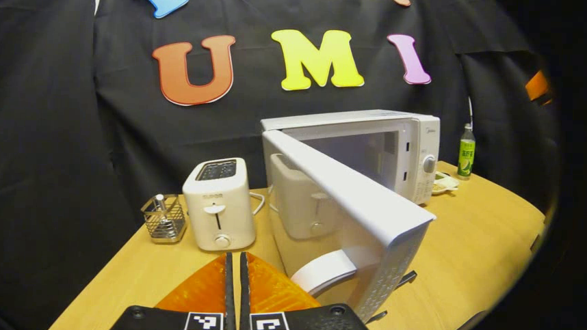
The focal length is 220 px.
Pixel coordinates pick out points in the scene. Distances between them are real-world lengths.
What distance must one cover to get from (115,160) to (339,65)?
3.134ft

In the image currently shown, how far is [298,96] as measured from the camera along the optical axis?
30.08 inches

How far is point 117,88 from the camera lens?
1.795 feet

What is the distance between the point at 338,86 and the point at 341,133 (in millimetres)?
496

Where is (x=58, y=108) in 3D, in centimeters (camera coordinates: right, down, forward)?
(-70.8, -20.5, 35.3)

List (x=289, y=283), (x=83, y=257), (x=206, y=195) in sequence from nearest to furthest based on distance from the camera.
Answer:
(x=289, y=283) → (x=206, y=195) → (x=83, y=257)

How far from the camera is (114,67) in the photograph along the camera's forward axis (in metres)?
0.522

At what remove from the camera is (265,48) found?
693 mm

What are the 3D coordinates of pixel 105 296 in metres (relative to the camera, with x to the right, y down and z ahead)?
(-0.293, 0.266, 0.196)

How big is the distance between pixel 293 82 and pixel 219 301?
0.788 meters

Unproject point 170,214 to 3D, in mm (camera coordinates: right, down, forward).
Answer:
(-253, 121, 394)

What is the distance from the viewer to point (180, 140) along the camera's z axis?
670mm

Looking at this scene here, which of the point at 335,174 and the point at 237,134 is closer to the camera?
the point at 335,174

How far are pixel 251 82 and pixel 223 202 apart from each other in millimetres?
537

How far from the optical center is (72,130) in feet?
1.367

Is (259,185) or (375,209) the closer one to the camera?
(375,209)

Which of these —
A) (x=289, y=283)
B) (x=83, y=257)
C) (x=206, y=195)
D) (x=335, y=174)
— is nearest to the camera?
(x=289, y=283)

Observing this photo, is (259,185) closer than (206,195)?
No

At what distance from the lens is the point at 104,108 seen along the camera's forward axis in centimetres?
54.2

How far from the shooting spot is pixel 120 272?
272 mm

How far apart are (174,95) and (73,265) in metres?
0.798

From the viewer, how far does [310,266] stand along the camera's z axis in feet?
0.416

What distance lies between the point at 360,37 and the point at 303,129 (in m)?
0.731
